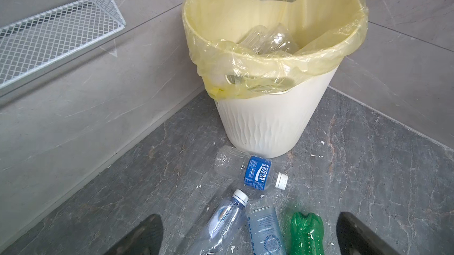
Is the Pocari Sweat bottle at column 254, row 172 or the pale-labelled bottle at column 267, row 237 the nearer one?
The pale-labelled bottle is closer.
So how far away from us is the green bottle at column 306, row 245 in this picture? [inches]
The green bottle at column 306, row 245 sits about 12.3 inches away.
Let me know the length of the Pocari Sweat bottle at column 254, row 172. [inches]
It comes to about 6.3 inches.
